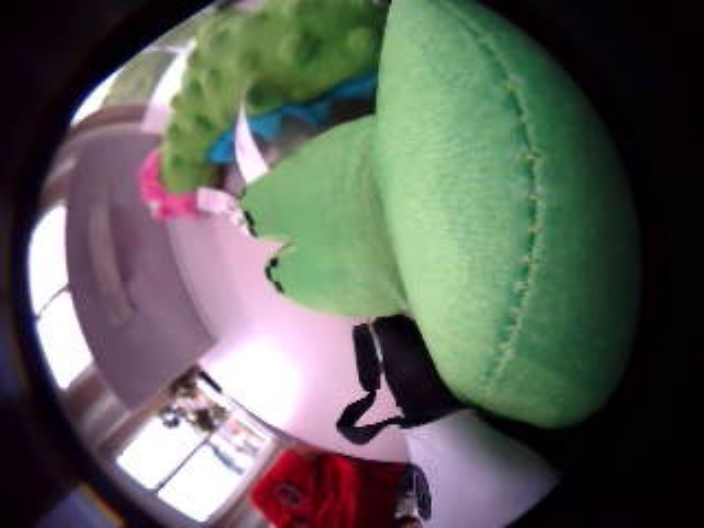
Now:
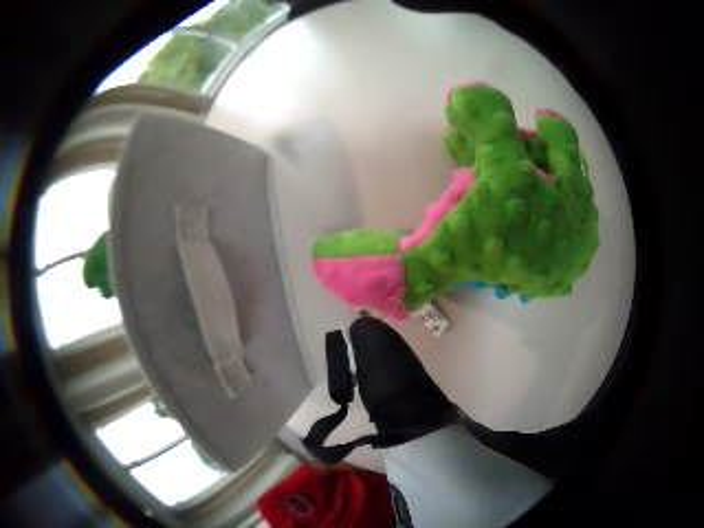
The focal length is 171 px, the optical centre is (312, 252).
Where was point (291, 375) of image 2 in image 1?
[179, 320]
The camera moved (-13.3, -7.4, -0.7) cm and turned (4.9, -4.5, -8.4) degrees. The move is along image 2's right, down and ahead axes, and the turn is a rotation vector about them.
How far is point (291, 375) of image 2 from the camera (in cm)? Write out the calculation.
Same point in image 1: (179, 320)
Lens distortion: too large to triangulate
Depth by eye ≈ 17.4 cm
